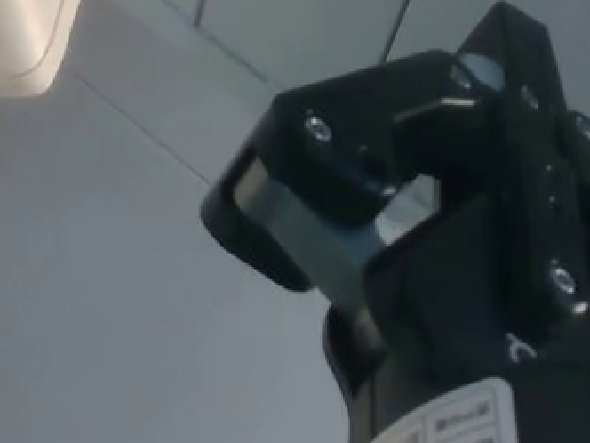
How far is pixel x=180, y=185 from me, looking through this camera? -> 1.30 metres.
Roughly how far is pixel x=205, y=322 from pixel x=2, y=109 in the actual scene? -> 0.38 metres.
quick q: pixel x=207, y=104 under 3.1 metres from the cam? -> Yes.
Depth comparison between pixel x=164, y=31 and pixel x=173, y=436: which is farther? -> Pixel x=173, y=436.
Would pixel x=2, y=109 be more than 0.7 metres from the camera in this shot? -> Yes.
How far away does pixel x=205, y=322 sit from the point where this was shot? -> 1.26 metres.
